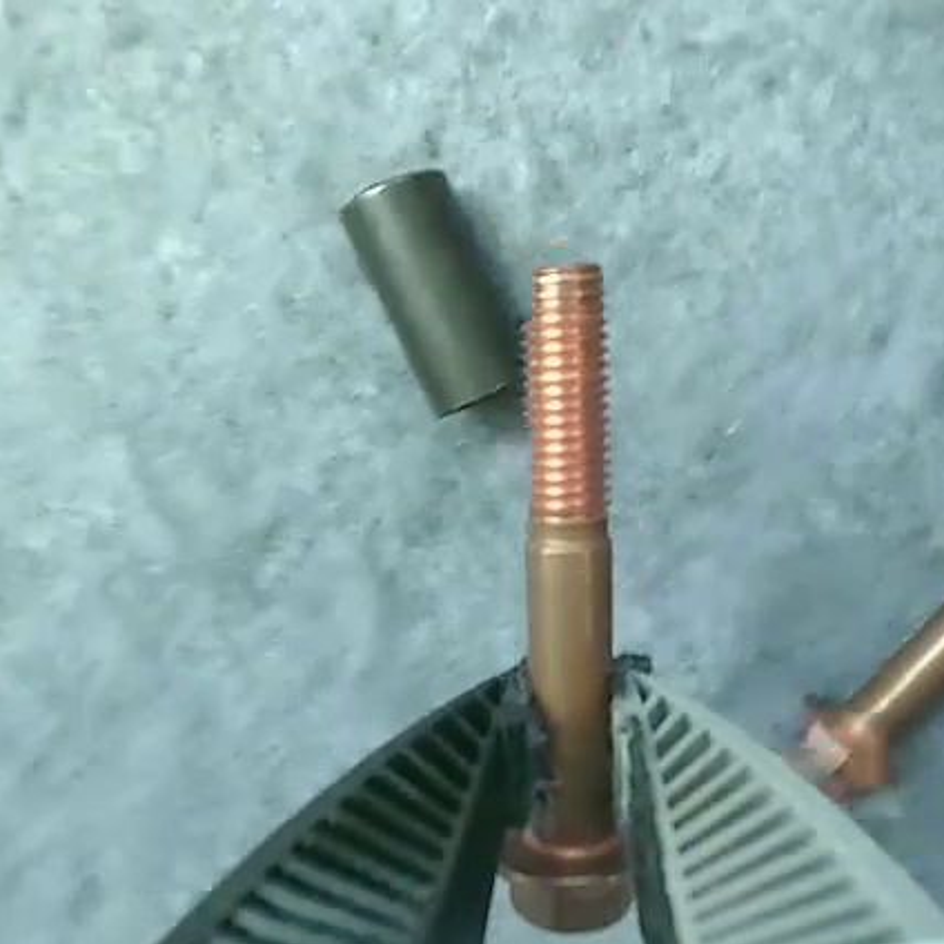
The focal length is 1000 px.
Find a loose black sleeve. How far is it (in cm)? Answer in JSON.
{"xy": [428, 288], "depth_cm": 14.7}
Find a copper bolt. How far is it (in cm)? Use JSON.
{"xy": [568, 555], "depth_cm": 10.9}
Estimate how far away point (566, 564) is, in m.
0.109
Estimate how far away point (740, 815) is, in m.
0.096
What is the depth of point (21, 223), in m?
0.167
